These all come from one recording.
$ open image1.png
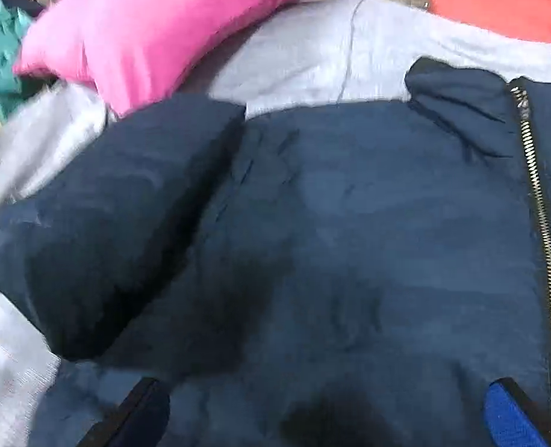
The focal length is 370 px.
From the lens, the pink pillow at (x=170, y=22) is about 33.7 centimeters away.
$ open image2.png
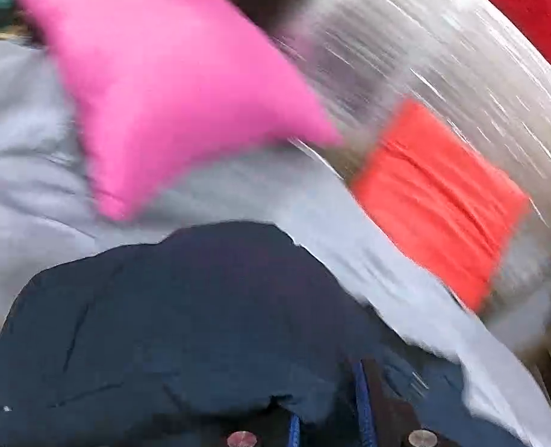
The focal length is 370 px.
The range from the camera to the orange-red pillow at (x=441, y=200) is 78.0 centimeters.
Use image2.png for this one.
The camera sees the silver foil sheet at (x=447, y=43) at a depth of 75.6 centimeters.
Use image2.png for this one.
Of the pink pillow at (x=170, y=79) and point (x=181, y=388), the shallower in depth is point (x=181, y=388).
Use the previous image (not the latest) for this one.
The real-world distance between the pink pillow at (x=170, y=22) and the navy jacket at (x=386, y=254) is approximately 32.7 centimeters.
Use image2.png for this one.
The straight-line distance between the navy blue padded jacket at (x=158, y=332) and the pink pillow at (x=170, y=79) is 28.8 centimeters.
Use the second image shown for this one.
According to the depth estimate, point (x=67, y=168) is 36.5 centimeters from the camera.
